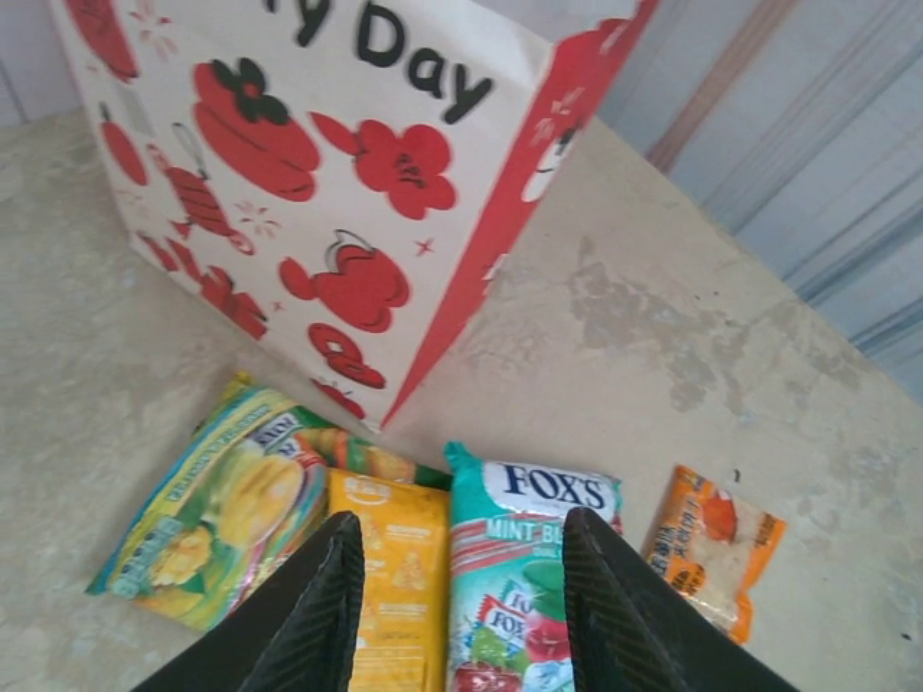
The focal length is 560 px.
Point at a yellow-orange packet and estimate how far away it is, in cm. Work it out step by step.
Pixel: (716, 541)
Edge pixels: (655, 536), (762, 572)
Apparent size = √((762 − 655)² + (572 − 536)²) = 113 px
True size ≈ 7.4 cm
Depth = focal length × true size / apparent size = 560 × 7.4 / 113 = 36.7 cm
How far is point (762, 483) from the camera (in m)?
0.422
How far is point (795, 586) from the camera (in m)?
0.386
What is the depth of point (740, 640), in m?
0.345
